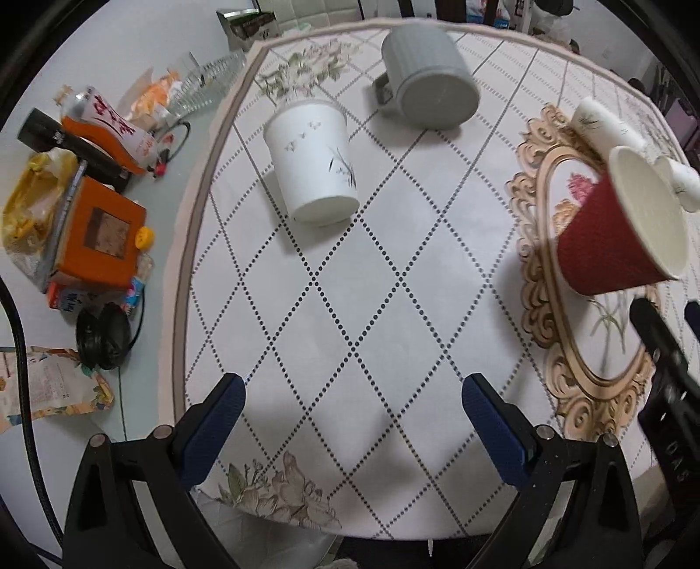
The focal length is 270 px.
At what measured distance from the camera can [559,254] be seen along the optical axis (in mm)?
175

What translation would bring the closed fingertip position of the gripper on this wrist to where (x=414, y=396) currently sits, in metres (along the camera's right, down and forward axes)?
(0.047, 0.039, 0.055)

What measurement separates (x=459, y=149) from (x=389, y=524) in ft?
1.13

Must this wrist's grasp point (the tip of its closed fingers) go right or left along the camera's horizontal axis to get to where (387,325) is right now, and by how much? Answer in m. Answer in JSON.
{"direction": "right", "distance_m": 0.027}

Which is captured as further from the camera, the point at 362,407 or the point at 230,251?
the point at 230,251

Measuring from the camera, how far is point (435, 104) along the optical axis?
182 millimetres

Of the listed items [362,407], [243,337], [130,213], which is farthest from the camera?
[130,213]

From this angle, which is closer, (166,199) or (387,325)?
(387,325)

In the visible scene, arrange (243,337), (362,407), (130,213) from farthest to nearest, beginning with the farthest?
(130,213)
(243,337)
(362,407)

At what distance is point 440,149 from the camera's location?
21.5 cm

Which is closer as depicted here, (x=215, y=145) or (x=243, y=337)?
(x=243, y=337)

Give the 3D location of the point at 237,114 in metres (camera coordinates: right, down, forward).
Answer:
(-0.153, -0.243, 0.275)

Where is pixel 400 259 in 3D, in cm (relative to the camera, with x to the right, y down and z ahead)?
(3.8, -2.9, 20.5)

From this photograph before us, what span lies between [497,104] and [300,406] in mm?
369

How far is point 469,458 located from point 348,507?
108 mm

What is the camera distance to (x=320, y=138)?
16.9cm

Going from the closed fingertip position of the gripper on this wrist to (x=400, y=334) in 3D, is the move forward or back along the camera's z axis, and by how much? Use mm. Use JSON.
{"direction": "forward", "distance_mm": 65}

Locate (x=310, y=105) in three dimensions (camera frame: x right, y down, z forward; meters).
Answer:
(-0.031, -0.147, 0.167)

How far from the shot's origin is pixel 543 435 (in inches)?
2.45

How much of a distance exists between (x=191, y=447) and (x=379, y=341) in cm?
15.3

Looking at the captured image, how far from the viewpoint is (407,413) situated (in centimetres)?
18.4

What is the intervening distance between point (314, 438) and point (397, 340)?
10.3 cm

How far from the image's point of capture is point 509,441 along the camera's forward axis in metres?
0.07

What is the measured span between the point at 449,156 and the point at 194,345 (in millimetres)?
300

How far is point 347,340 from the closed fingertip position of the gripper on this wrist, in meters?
0.07

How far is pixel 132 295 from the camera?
0.25m

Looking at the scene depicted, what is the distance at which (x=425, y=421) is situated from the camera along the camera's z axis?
18.1 centimetres
